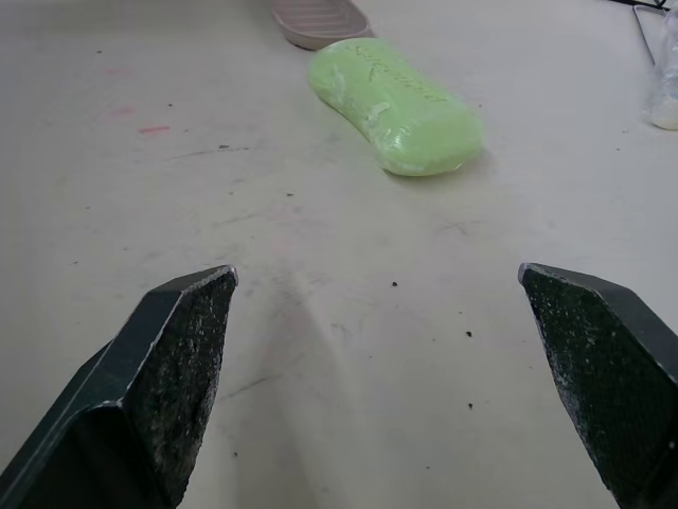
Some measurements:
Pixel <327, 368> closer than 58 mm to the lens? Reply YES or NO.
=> NO
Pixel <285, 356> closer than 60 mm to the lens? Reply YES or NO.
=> NO
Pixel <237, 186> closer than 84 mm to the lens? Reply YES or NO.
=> NO
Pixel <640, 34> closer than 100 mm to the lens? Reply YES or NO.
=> NO
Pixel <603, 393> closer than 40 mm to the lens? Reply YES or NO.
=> NO
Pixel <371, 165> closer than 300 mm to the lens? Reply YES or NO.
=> YES
